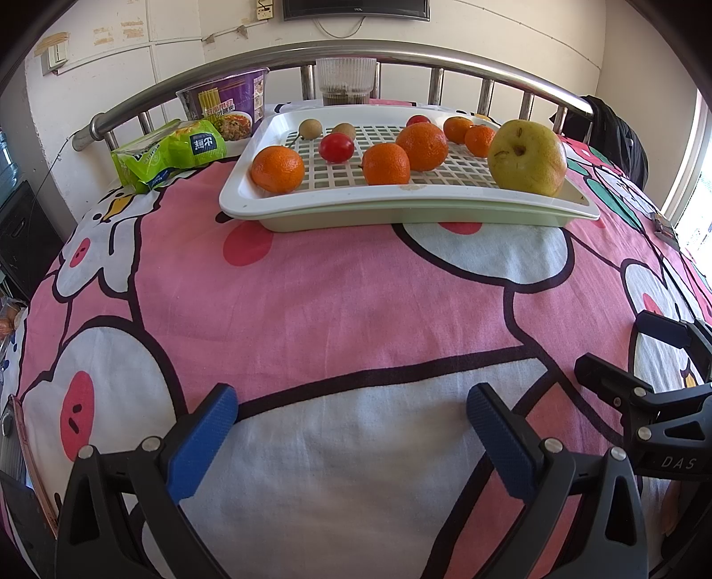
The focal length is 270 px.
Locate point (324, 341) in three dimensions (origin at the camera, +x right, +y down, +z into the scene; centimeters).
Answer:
(-1.3, 1.6, 12.8)

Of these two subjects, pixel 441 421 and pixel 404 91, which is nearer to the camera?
pixel 441 421

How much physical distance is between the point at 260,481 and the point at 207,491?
26 millimetres

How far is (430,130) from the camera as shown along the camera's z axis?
0.603ft

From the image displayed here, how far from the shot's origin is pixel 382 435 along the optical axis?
0.101m

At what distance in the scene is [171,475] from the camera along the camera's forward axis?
0.169 ft

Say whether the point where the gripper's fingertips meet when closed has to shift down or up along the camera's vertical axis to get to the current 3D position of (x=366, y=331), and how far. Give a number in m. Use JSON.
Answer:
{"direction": "up", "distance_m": 0.023}

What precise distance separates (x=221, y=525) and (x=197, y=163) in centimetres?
32.0

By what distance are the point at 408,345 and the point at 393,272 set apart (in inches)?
1.88

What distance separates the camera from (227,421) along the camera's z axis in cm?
9.5

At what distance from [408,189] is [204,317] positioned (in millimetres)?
134

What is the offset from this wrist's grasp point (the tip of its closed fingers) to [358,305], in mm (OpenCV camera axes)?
(4, -36, 11)

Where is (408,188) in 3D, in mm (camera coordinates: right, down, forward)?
(32, -68, 144)

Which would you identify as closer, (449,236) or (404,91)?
(449,236)

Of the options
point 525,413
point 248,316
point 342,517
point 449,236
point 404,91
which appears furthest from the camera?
point 404,91

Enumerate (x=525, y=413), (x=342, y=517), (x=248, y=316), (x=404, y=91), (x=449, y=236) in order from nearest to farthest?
(x=342, y=517), (x=525, y=413), (x=248, y=316), (x=449, y=236), (x=404, y=91)

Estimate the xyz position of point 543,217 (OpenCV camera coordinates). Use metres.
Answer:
(0.157, -0.073, 0.175)

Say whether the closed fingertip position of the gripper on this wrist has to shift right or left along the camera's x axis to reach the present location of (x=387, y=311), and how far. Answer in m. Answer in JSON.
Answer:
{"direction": "right", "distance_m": 0.019}

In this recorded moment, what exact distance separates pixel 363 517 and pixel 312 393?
0.186 ft

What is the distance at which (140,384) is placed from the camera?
110mm

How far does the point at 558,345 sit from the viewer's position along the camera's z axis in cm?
12.5

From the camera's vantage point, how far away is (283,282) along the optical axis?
15.1 centimetres

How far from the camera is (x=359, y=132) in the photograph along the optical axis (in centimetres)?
27.9

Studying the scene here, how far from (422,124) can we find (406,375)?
0.197 m

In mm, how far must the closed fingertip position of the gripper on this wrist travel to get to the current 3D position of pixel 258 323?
54

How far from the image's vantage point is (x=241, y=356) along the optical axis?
12.3 cm

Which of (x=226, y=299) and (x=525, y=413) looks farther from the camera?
(x=226, y=299)
